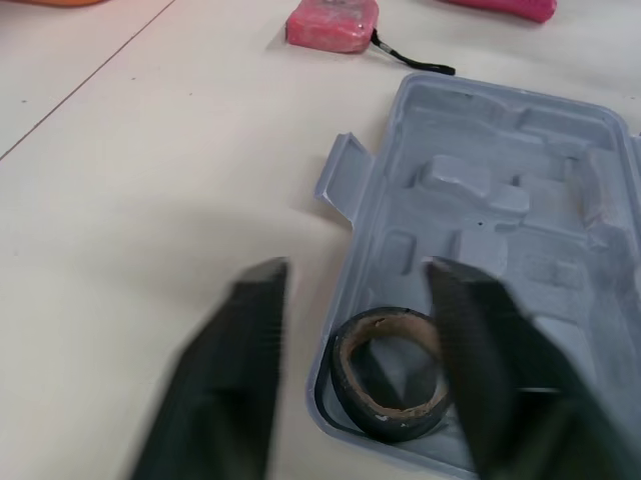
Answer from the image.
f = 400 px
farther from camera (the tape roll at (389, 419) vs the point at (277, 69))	point at (277, 69)
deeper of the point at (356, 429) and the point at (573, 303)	point at (573, 303)
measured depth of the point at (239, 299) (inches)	3.0
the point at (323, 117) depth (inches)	8.9
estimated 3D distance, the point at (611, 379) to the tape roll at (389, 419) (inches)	3.4
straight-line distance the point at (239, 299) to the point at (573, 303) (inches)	5.7
